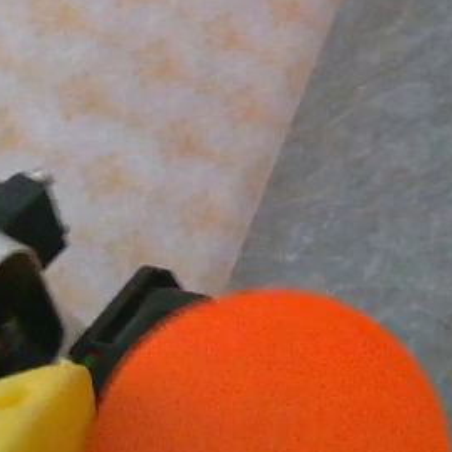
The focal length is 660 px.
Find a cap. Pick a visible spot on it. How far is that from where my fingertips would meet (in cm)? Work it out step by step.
Where the fingertips would meet: pixel (309, 396), depth ≈ 9.3 cm
Cap: pixel (267, 424), depth ≈ 9.5 cm
Ahead = object depth - fingertip depth = 9.5 - 9.3 = 0.2 cm
Right of the fingertips ≈ -0.6 cm
Down from the fingertips ≈ 0.5 cm
Total distance = √(ahead² + right² + down²) = √(0.2² + (-0.6)² + 0.5²) = 0.8 cm
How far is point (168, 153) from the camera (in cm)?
78.0
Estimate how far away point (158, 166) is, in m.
0.776
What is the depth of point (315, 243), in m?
0.622
